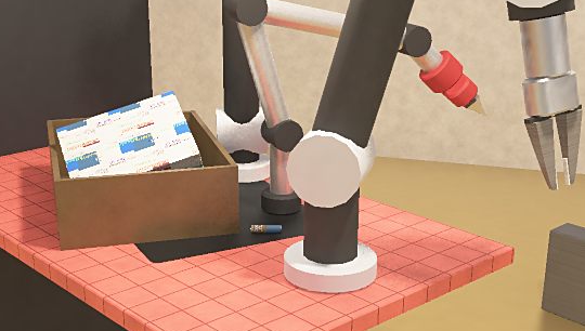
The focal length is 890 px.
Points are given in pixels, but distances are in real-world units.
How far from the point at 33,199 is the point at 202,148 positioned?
0.338 m

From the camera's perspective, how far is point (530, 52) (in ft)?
3.845

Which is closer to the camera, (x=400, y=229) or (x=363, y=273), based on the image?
(x=363, y=273)

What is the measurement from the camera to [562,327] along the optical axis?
2531 mm

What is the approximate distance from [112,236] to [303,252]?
335 millimetres

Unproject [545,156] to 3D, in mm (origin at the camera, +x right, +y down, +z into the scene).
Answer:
(333, -12, 1191)

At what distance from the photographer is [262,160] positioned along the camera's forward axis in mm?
1791

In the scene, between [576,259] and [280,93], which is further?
[576,259]

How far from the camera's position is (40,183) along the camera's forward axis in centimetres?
175.6

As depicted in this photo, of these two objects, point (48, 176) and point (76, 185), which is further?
point (48, 176)

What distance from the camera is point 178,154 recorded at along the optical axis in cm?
150.1

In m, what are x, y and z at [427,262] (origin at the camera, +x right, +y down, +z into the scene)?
(0.211, 0.152, 1.399)

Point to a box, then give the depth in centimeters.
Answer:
(130, 140), 153.1 centimeters

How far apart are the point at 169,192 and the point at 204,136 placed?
0.881ft

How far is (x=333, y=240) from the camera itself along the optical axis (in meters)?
1.289

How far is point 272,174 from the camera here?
1.589m

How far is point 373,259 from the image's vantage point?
4.336 feet

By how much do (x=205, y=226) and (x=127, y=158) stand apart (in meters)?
0.179
